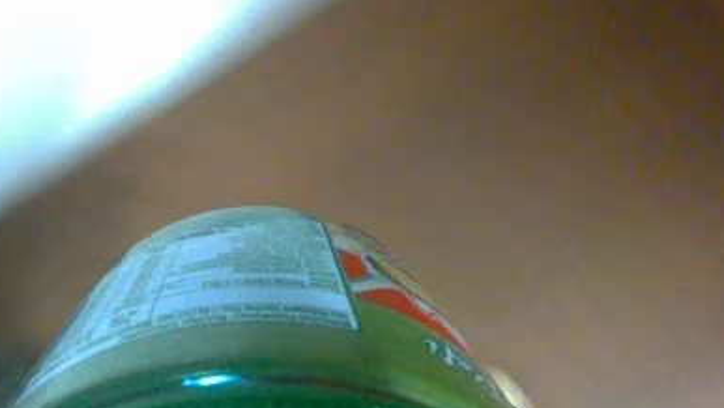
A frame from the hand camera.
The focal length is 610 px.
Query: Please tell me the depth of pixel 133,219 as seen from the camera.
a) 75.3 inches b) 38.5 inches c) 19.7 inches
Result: c
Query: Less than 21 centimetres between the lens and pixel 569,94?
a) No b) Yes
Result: a
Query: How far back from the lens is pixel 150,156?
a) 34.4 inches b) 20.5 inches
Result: b
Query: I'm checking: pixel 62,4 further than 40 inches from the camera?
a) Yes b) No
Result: b
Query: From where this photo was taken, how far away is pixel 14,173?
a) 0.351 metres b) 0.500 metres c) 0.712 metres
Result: b
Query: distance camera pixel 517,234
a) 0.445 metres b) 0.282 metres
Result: a
